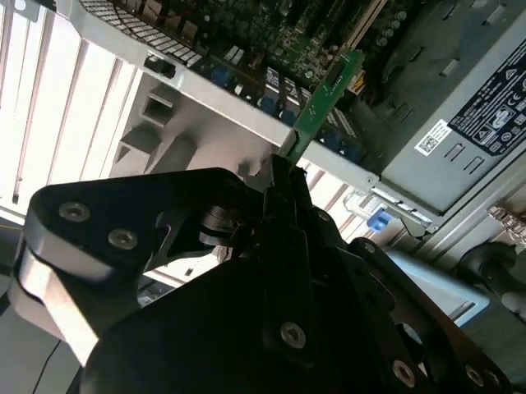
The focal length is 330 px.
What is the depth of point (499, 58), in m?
0.202
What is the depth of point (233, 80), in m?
0.249
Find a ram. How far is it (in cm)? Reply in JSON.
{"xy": [327, 89], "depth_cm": 15.5}
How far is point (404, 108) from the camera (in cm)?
26.0
